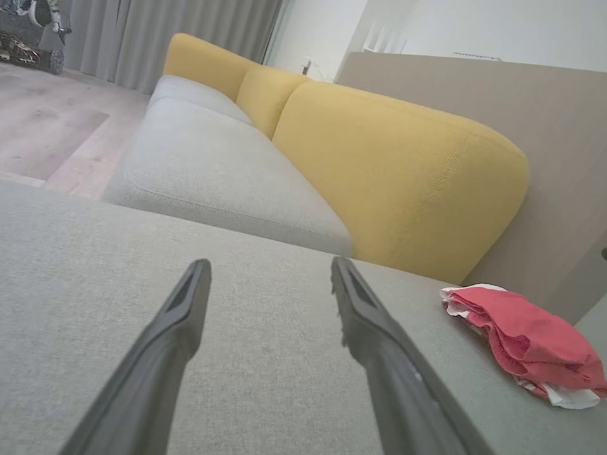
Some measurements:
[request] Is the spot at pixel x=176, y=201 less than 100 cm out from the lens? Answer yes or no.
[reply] yes
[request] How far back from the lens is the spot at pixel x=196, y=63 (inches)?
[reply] about 98.8 in
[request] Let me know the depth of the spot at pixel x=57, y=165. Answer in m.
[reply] about 1.123 m
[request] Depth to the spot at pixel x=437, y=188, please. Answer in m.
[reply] about 0.700 m
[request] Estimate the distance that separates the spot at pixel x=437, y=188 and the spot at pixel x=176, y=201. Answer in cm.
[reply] about 54.3 cm
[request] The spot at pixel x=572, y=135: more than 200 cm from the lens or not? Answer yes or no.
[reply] no
